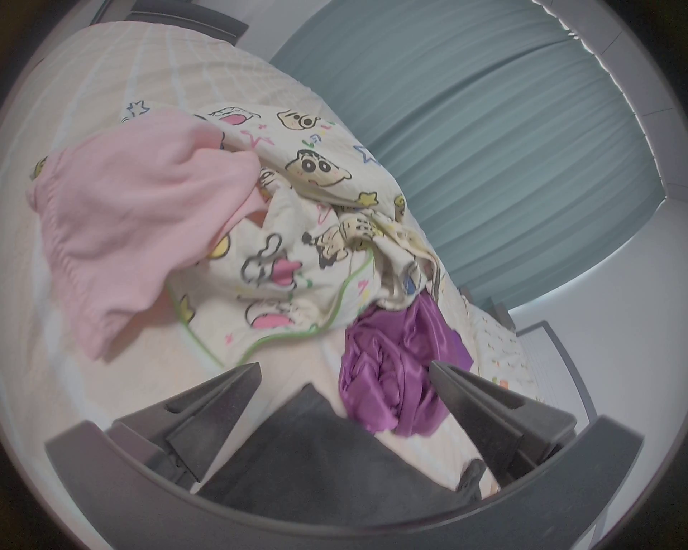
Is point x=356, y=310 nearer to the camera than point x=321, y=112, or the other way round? Point x=356, y=310.
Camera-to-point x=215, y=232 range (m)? 0.074 m.
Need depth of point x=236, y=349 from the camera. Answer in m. 0.095 m.
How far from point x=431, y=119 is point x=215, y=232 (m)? 1.476 m.
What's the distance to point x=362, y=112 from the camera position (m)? 1.056 m.
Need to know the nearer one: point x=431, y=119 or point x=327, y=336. Point x=327, y=336.
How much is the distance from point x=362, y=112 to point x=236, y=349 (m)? 1.546 m.
